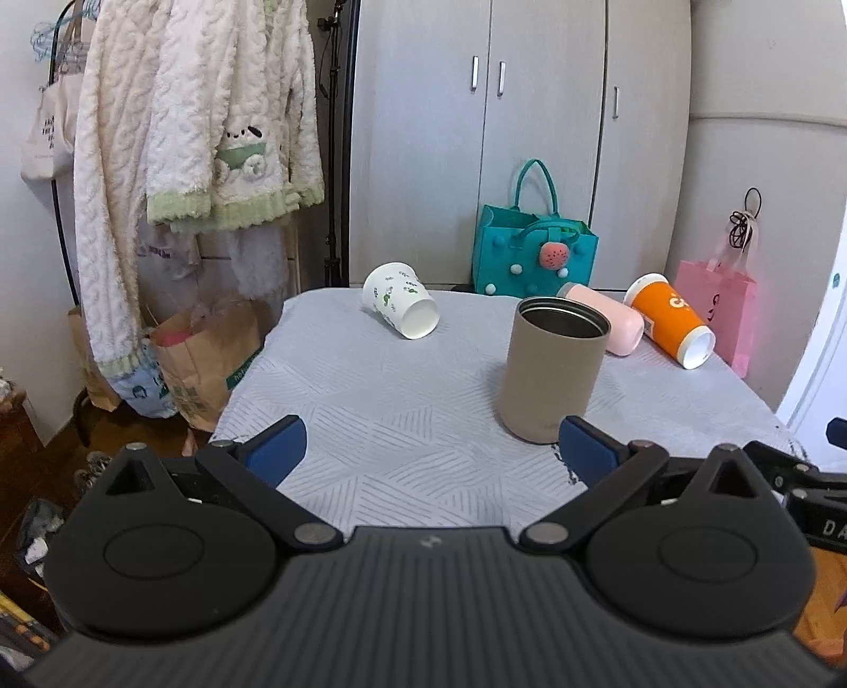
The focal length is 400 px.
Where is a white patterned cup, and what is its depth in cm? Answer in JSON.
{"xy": [401, 307], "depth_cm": 42.9}
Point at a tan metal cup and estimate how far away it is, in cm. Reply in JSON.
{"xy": [553, 368], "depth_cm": 27.2}
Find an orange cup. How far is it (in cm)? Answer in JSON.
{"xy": [670, 327], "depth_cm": 44.5}
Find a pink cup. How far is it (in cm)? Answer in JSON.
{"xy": [625, 330], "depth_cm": 42.7}
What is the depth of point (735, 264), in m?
0.82
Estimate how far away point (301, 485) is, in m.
0.24
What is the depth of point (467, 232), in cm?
106.3
